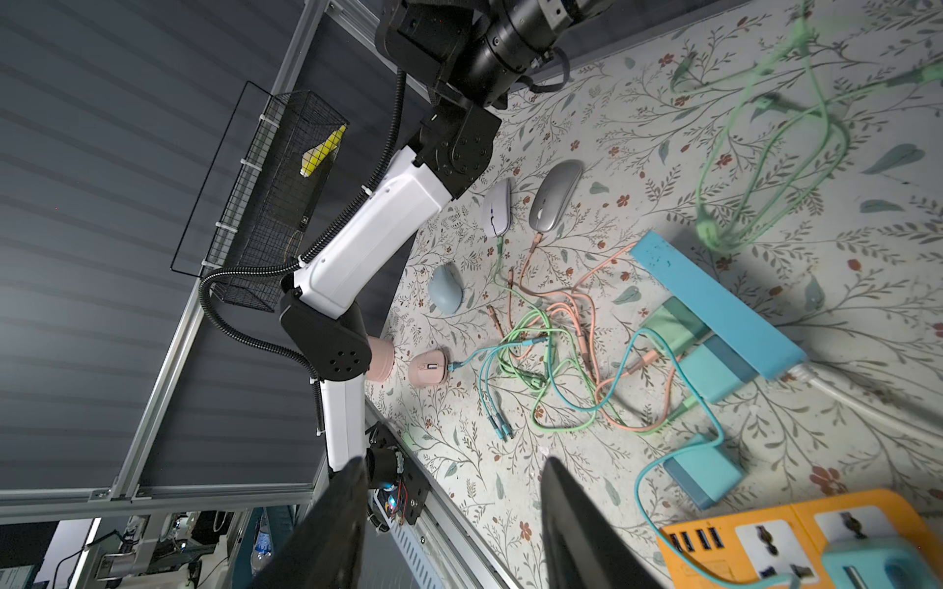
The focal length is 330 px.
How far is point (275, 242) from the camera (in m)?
0.700
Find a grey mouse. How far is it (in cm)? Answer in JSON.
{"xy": [555, 191], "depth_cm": 50.4}
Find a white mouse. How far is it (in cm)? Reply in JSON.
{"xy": [495, 205], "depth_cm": 60.4}
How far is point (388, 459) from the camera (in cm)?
60.2
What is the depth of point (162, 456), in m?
0.670
